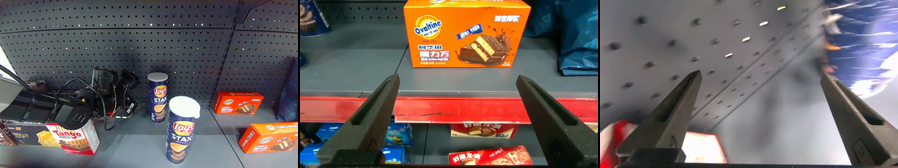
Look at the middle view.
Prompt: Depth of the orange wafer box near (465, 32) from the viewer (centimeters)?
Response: 24.3 centimeters

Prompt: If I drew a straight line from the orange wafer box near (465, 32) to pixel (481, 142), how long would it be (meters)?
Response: 0.482 meters

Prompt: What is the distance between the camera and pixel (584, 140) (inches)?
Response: 2.7 inches

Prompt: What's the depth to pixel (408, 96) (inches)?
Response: 8.9 inches

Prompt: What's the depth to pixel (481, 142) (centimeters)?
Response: 59.5 centimeters

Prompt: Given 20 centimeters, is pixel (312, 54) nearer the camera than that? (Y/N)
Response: N

